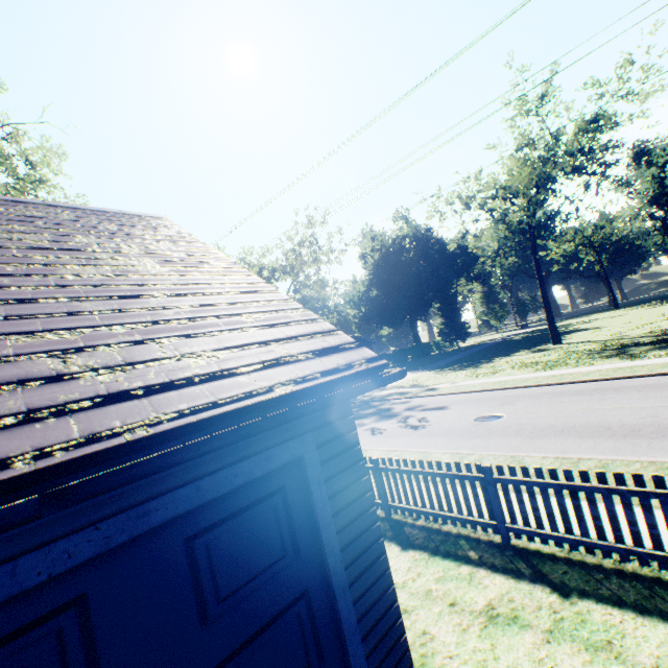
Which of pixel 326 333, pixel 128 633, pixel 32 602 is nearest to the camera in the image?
pixel 32 602

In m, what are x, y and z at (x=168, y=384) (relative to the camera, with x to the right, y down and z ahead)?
(-1.28, 0.39, 2.58)

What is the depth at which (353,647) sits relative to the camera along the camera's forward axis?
3.07 metres

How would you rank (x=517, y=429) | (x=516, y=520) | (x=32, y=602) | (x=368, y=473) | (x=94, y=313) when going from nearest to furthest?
1. (x=32, y=602)
2. (x=94, y=313)
3. (x=516, y=520)
4. (x=368, y=473)
5. (x=517, y=429)

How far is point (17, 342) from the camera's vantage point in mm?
2580

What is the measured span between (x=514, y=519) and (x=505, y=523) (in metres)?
0.18

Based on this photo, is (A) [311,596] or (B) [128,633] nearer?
(B) [128,633]

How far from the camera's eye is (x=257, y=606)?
2623 mm

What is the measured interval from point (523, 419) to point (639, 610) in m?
8.47

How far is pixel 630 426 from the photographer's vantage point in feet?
29.4

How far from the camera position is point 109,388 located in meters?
2.38

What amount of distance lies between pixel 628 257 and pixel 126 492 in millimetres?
98124

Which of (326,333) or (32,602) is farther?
(326,333)

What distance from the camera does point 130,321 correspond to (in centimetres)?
327

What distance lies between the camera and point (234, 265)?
5820 mm

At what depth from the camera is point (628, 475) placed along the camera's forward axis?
21.3 ft

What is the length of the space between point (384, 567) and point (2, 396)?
3635 millimetres

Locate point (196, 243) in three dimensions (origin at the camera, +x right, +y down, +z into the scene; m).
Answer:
(-2.68, -1.76, 6.52)

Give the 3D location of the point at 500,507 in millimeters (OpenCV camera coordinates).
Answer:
(2776, 2898, 5570)

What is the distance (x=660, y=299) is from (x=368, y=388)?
83914 mm

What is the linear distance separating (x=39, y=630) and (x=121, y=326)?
2198mm

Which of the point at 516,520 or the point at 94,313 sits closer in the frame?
the point at 94,313

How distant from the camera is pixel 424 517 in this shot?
6742 mm
